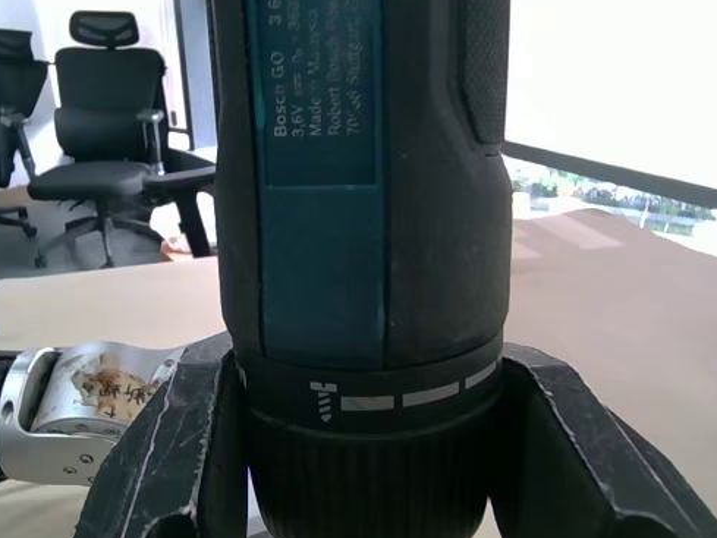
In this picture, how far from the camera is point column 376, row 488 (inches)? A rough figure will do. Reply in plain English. From the lens, point column 376, row 488 is about 3 inches away.
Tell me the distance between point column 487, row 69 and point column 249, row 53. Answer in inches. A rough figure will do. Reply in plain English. Going straight from point column 487, row 69 to point column 249, row 53 covers 1 inch.
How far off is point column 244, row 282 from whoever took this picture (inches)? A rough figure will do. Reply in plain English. Seen from the camera, point column 244, row 282 lies at a depth of 3 inches.
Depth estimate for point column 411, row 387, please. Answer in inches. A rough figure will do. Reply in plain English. The scene depth at point column 411, row 387 is 3 inches.
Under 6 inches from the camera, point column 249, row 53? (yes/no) Yes
